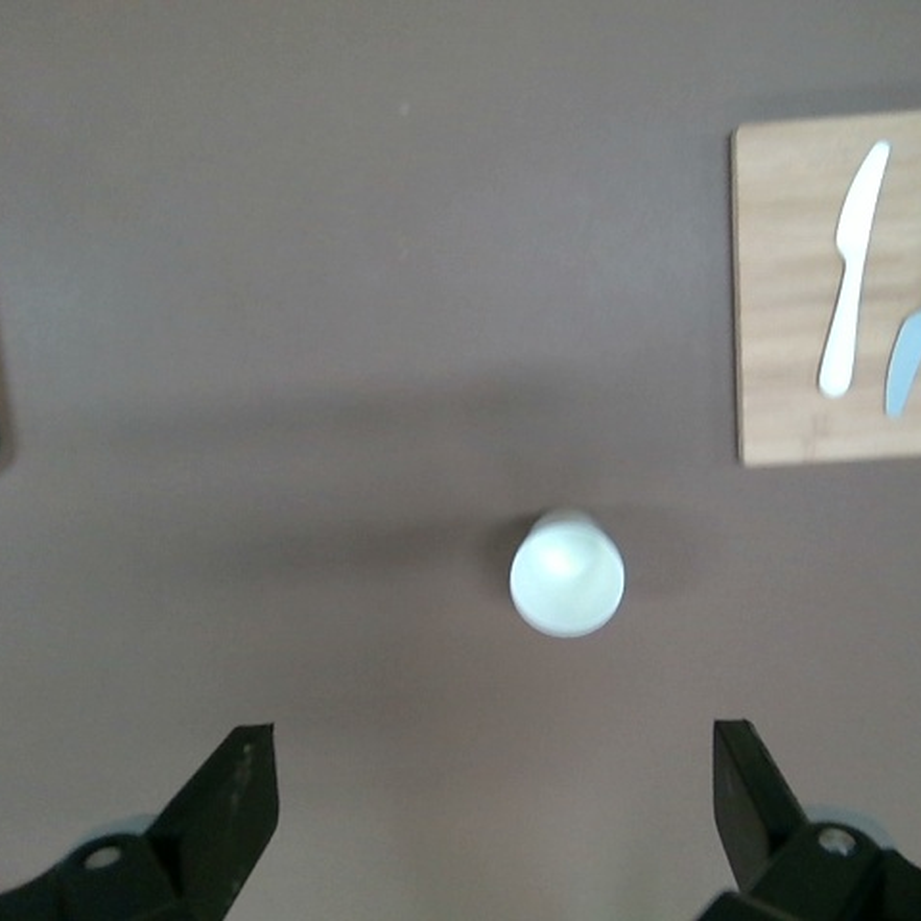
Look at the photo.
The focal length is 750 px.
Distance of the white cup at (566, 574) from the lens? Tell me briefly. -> About 21.3 inches from the camera.
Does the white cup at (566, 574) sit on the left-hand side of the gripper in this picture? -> No
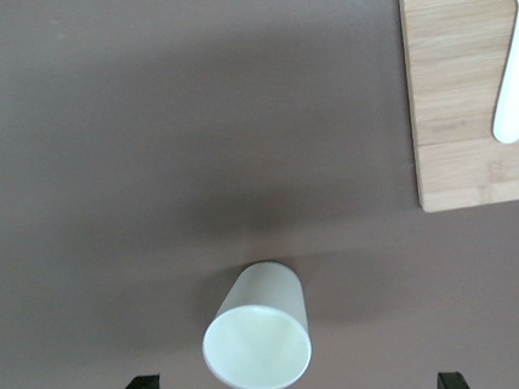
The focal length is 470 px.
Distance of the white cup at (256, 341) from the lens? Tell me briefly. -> About 14.9 inches from the camera.
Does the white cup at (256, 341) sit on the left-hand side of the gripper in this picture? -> Yes
